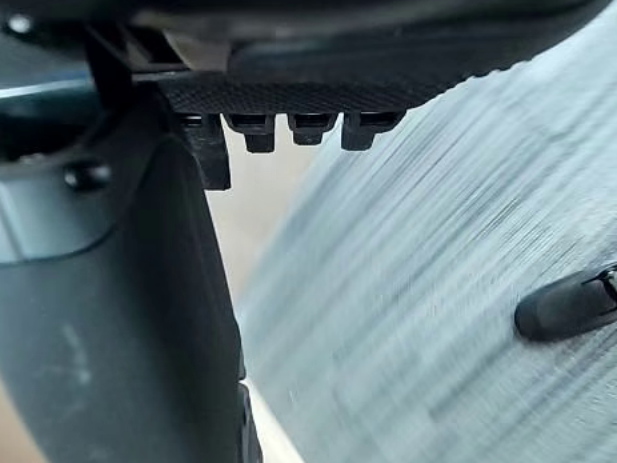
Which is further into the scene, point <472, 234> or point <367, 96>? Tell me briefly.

point <472, 234>

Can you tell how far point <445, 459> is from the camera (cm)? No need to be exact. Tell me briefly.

Looks like 55 centimeters.

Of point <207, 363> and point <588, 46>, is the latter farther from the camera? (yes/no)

Yes

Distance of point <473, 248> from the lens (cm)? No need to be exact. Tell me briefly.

I'd estimate 57 centimeters.

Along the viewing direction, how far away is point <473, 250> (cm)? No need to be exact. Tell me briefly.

I'd estimate 57 centimeters.

